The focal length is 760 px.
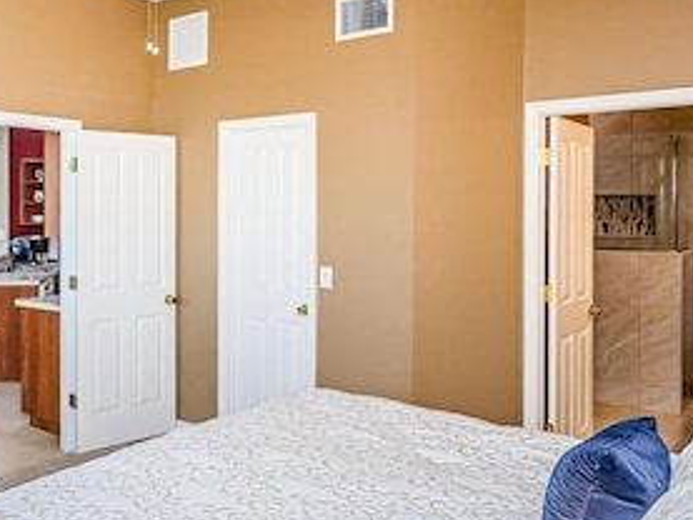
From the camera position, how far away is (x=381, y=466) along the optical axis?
90.4 inches

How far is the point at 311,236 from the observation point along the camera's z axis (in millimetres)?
4566

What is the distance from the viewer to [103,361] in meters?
4.60

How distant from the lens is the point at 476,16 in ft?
14.4

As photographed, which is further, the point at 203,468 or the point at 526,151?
the point at 526,151

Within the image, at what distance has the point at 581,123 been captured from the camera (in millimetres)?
5106

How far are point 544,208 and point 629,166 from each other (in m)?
2.61

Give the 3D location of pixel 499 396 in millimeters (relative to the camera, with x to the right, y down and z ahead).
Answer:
(837, 787, 4535)

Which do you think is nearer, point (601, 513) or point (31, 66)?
point (601, 513)

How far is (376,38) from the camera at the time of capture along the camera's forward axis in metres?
4.32

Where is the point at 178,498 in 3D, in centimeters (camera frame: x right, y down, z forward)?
(-44, 63, 192)

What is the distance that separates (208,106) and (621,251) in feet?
11.9

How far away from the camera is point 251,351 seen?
4.79 meters

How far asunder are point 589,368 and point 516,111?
69.7 inches

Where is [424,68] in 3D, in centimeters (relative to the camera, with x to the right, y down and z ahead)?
(38, -101, 423)

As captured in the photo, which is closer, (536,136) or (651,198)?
(536,136)

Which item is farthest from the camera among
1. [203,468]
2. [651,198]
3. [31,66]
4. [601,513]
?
[651,198]

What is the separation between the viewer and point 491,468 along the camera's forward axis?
2318 millimetres

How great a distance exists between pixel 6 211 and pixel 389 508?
7167mm

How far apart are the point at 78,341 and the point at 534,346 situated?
2.71 meters

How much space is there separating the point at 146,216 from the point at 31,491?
3.15 metres

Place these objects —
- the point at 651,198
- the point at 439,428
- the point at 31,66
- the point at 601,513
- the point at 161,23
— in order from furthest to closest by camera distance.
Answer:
1. the point at 651,198
2. the point at 161,23
3. the point at 31,66
4. the point at 439,428
5. the point at 601,513

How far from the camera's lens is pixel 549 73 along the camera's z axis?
4546 mm
